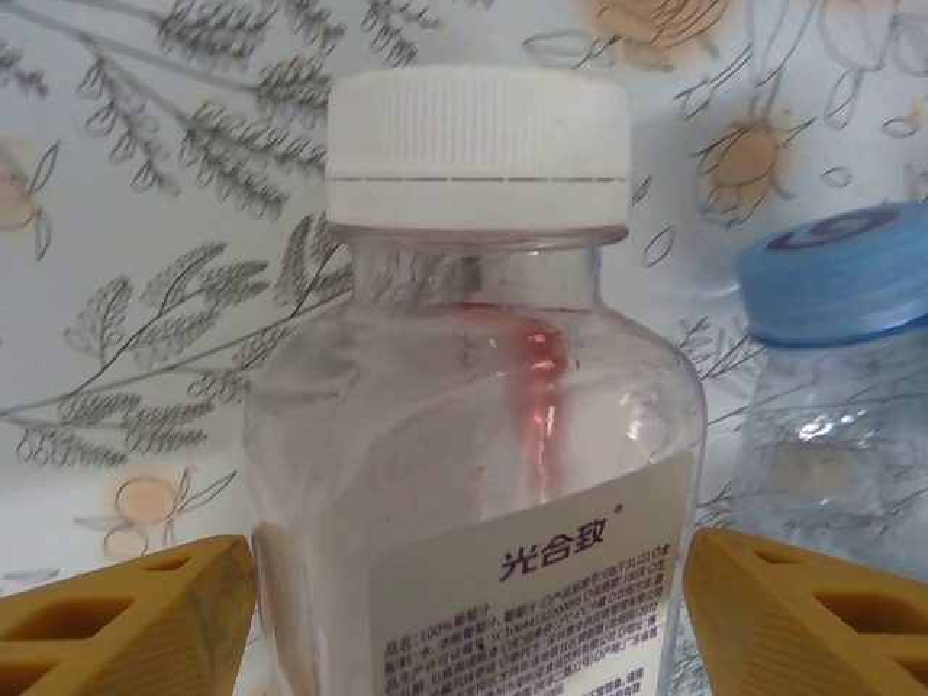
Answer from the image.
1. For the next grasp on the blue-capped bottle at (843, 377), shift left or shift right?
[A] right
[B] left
A
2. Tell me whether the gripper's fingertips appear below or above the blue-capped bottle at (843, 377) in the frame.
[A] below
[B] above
A
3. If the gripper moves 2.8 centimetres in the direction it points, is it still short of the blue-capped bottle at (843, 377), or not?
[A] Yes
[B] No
A
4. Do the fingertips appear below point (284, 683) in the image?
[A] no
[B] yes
A
